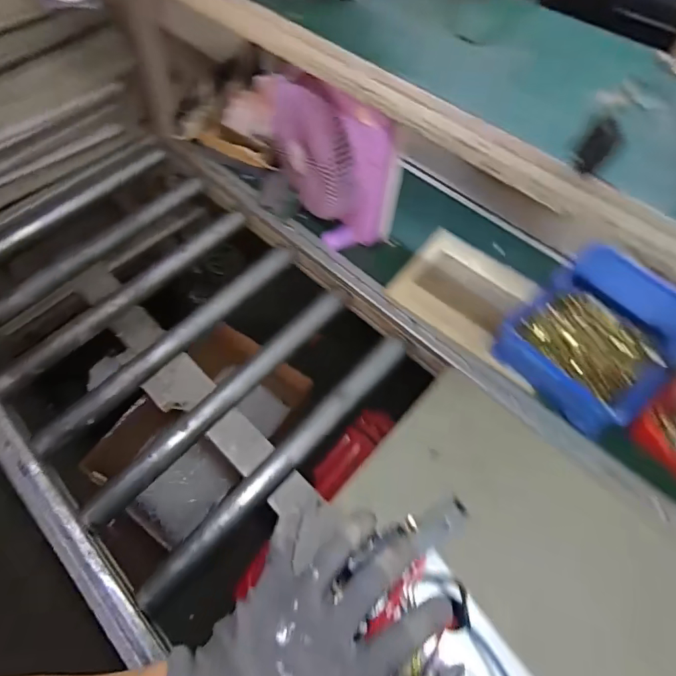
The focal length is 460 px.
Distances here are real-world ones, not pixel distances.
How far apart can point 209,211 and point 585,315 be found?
3.296 ft

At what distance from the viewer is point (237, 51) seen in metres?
1.140

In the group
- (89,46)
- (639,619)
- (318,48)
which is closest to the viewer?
(318,48)

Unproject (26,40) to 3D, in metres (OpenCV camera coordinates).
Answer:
(-0.607, -0.581, 0.772)

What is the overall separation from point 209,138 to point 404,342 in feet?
2.100

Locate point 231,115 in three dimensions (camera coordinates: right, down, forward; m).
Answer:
(-0.265, -0.552, 1.061)

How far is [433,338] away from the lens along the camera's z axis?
0.879 meters

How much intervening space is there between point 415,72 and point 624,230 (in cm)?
40.8

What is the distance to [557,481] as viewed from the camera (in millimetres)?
804

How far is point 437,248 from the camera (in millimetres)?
939

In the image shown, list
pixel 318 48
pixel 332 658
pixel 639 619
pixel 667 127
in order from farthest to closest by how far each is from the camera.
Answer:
pixel 639 619 → pixel 318 48 → pixel 667 127 → pixel 332 658

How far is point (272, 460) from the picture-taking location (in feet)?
2.512

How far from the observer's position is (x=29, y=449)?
2.323ft

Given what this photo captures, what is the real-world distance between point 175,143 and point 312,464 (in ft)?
2.781

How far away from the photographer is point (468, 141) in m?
0.560

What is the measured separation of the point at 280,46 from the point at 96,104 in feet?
1.809

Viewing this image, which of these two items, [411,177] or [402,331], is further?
[411,177]

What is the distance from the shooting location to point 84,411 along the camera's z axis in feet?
2.475

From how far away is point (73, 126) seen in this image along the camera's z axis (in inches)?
37.05

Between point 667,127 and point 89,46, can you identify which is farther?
point 89,46

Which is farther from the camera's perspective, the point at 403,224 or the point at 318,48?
the point at 403,224

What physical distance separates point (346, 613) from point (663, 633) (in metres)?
0.668

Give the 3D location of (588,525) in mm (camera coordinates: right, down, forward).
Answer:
(373, 280, 785)
